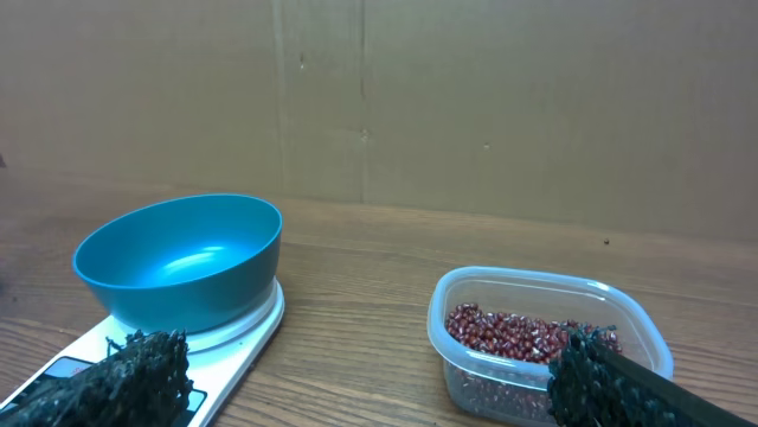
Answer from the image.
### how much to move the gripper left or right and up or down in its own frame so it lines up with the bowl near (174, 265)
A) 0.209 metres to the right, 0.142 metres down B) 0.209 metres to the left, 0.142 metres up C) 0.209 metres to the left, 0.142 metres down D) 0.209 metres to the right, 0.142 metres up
C

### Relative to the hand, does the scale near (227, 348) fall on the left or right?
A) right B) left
B

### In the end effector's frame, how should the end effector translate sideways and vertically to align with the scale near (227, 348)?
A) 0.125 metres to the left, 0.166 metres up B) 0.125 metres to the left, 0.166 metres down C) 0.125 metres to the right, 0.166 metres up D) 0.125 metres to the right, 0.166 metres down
B

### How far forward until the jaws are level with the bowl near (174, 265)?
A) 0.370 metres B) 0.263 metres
B

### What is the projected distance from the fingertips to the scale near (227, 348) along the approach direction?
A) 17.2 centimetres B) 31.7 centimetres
A

